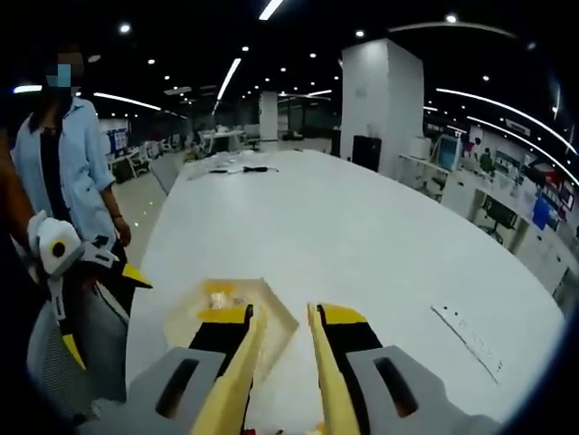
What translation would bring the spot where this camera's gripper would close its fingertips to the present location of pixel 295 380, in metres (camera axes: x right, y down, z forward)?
(0.002, 0.164, 0.071)

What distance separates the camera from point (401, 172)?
7.971ft

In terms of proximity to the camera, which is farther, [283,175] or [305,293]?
[283,175]

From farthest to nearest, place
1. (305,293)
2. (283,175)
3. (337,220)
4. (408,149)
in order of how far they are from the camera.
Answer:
(408,149) > (283,175) > (337,220) > (305,293)

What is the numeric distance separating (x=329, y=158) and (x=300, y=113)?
15.350ft

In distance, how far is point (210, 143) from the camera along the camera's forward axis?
15.052 feet

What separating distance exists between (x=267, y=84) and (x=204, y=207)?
585.0 centimetres

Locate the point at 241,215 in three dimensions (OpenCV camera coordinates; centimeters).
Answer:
(-14.5, -2.1, 61.1)

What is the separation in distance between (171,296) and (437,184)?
3728 millimetres

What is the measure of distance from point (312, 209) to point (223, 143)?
16.158 ft

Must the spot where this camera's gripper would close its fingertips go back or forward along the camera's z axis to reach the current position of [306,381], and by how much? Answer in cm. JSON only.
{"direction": "forward", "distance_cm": 6.8}

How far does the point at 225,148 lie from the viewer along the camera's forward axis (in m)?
4.788

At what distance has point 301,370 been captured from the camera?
0.213 m

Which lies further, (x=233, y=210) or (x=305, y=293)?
(x=233, y=210)

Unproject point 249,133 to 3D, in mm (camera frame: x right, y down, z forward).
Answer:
(-1123, -2703, 5375)

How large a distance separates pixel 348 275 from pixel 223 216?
42.7 centimetres

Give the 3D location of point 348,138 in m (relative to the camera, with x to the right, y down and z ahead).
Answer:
(1.028, -1.366, 2.806)

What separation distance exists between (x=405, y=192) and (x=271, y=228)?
71.7 cm

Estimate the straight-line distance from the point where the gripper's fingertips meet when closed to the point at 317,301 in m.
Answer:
0.223

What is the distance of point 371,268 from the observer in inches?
15.43

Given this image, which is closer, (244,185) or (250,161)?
(244,185)

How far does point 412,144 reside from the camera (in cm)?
195.3

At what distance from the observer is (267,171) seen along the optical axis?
104.8cm

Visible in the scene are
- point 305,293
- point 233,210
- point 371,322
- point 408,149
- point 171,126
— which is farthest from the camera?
point 171,126

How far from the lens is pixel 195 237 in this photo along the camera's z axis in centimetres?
49.6

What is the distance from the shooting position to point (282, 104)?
16.763 ft

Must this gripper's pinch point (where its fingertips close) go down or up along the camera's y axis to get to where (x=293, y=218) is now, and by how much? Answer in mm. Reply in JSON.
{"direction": "up", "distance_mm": 64}
